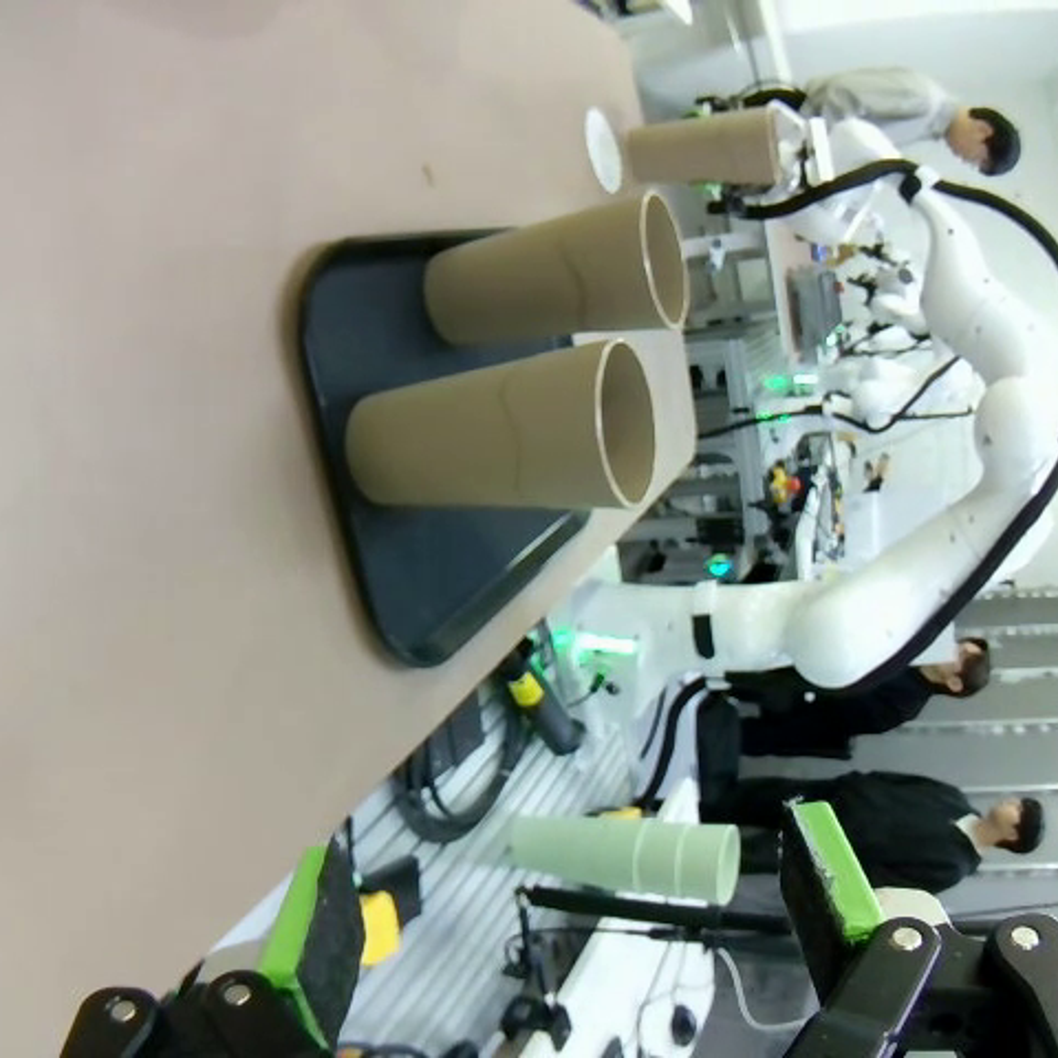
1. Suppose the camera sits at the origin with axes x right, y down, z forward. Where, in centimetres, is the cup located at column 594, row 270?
(4.1, -15.7, 44.6)
